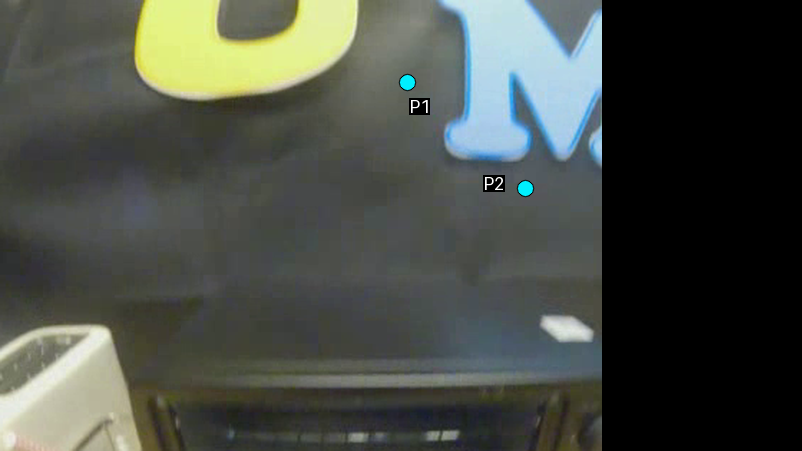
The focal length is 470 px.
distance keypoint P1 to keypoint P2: 216 mm
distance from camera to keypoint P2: 546 mm
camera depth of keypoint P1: 556 mm
